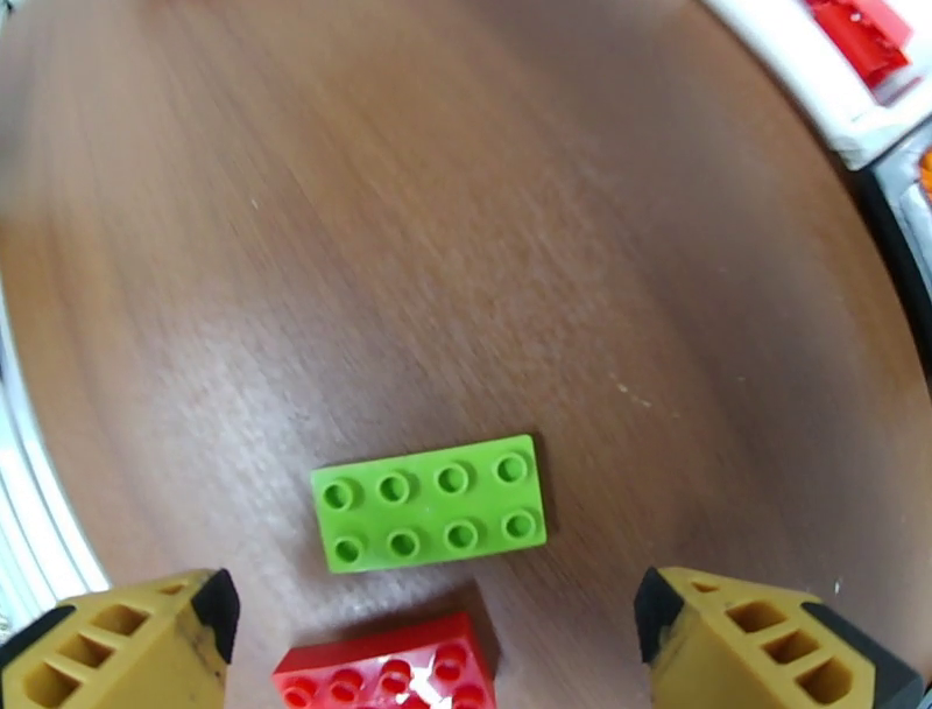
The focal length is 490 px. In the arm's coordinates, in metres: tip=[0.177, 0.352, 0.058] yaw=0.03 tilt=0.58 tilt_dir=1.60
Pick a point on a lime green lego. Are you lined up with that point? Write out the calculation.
Lime green lego: at (429, 502)
Going straight down, the gripper lands at: (458, 552)
Gap right in the picture: about -0.008 m
Gap up in the picture: about 0.014 m
Picture right, in the arm's axes = (cos(yaw), sin(yaw)) = (cos(0.03), sin(0.03)) = (1.000, 0.030)
Picture up, in the arm's axes = (-sin(yaw), cos(yaw)) = (-0.030, 1.000)
Move = gap right * picture right + gap up * picture up = -0.008 * (1.000, 0.030) + 0.014 * (-0.030, 1.000) = (-0.008, 0.014) m
Target = tip + move = (0.177, 0.352) + (-0.008, 0.014) = (0.169, 0.366) m
Distance to move = sqrt((-0.008)^2 + 0.014^2) = 0.016 m
Lined up (within 0.02 m)? 0.016 < 0.02, so yes
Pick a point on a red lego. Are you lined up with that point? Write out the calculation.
Red lego: at (390, 674)
Going straight down, the gripper lands at: (458, 552)
Gap right in the picture: about -0.019 m
Gap up in the picture: about -0.036 m
Picture right, in the arm's axes = (cos(yaw), sin(yaw)) = (cos(0.03), sin(0.03)) = (1.000, 0.030)
Picture up, in the arm's axes = (-sin(yaw), cos(yaw)) = (-0.030, 1.000)
Move = gap right * picture right + gap up * picture up = -0.019 * (1.000, 0.030) + (-0.036) * (-0.030, 1.000) = (-0.018, -0.037) m
Target = tip + move = (0.177, 0.352) + (-0.018, -0.037) = (0.159, 0.315) m
Distance to move = sqrt((-0.018)^2 + (-0.037)^2) = 0.041 m
Lined up (within 0.02 m)? 0.041 >= 0.02, so no
